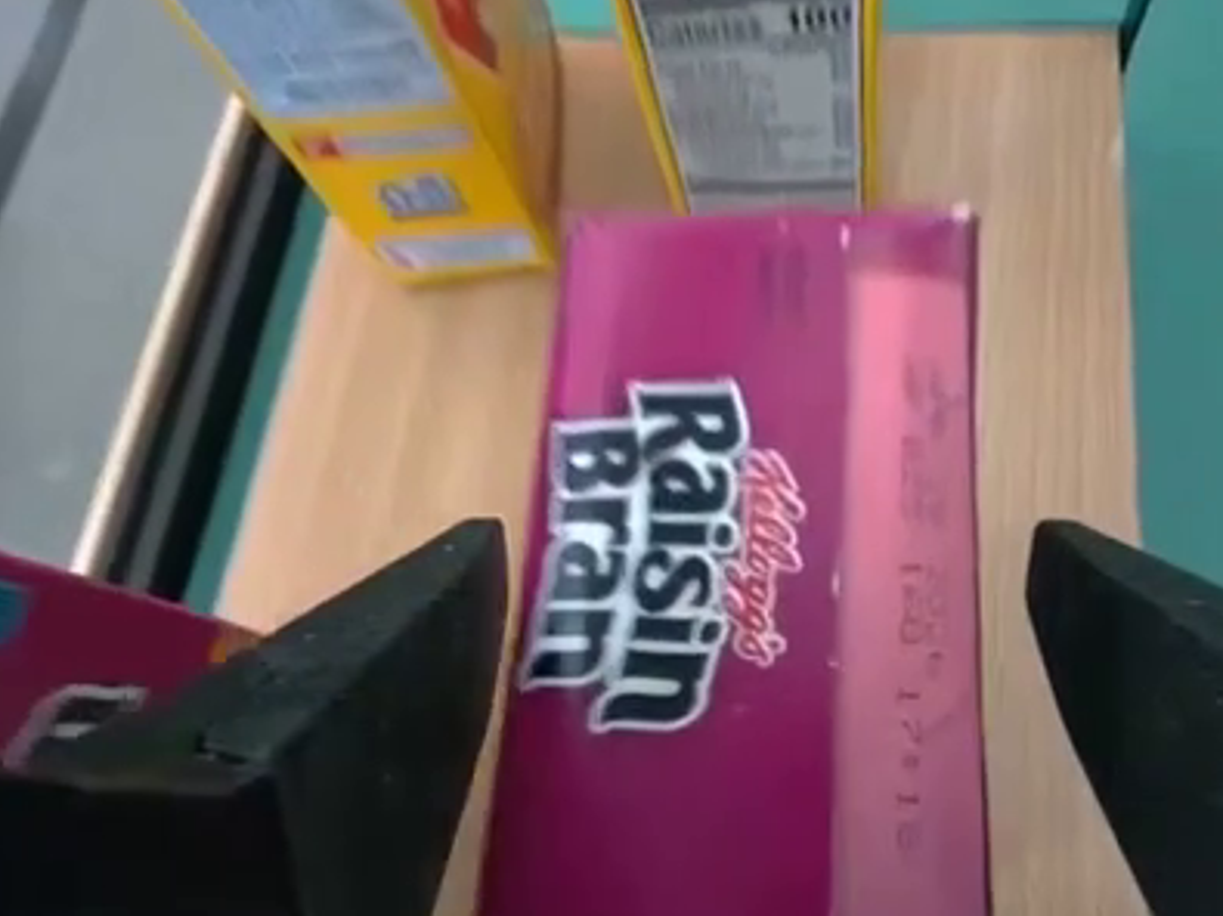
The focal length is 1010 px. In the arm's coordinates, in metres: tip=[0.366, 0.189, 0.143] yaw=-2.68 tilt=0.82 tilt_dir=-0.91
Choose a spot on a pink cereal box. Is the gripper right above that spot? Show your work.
Pink cereal box: pixel (750, 564)
Going straight down, the gripper lands at: (773, 561)
Gap right in the image: about 0.001 m
Gap up in the image: about -0.007 m
Image right, in the arm's axes = (cos(yaw), sin(yaw)) = (cos(-2.68), sin(-2.68)) = (-0.895, -0.445)
Image up, in the arm's axes = (-sin(yaw), cos(yaw)) = (0.445, -0.895)
Move = gap right * image right + gap up * image up = 0.001 * (-0.895, -0.445) + (-0.007) * (0.445, -0.895) = (-0.004, 0.006) m
New position = tip + move = (0.366, 0.189) + (-0.004, 0.006) = (0.362, 0.195) m
Length of the move = sqrt((-0.004)^2 + 0.006^2) = 0.007 m
Lined up (within 0.02 m)? 0.007 < 0.02, so yes
